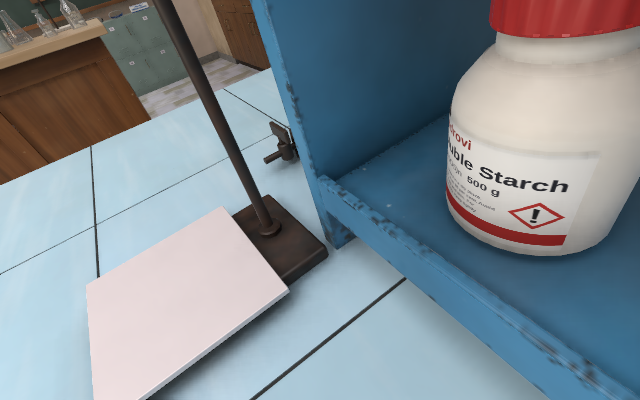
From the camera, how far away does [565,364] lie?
11.4cm

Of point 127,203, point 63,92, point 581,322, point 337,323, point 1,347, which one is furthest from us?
point 63,92

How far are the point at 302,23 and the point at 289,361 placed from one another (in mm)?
221

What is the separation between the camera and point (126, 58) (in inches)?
151.70

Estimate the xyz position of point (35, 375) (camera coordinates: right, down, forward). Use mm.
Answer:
(-240, 148, 262)

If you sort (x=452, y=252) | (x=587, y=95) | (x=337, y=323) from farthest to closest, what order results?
1. (x=337, y=323)
2. (x=452, y=252)
3. (x=587, y=95)

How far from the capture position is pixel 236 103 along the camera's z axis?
641 mm

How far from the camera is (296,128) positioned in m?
0.214

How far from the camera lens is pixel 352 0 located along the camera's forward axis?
0.186 metres

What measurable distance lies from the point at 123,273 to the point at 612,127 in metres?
0.361

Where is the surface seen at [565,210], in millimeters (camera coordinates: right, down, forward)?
(104, 4, 132)

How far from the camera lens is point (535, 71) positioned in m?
0.117

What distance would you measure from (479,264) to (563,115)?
0.082 m

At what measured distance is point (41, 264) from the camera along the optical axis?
1.236 feet

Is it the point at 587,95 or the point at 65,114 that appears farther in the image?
the point at 65,114

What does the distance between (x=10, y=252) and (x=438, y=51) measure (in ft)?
1.844

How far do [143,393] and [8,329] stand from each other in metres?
0.217

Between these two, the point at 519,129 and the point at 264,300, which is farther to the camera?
the point at 264,300

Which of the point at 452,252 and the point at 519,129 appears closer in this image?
the point at 519,129

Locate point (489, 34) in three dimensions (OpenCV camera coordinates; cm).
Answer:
(14.6, -14.3, 26.8)

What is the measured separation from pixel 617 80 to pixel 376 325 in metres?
0.190

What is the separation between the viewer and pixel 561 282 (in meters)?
0.147

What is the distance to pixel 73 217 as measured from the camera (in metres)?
0.444
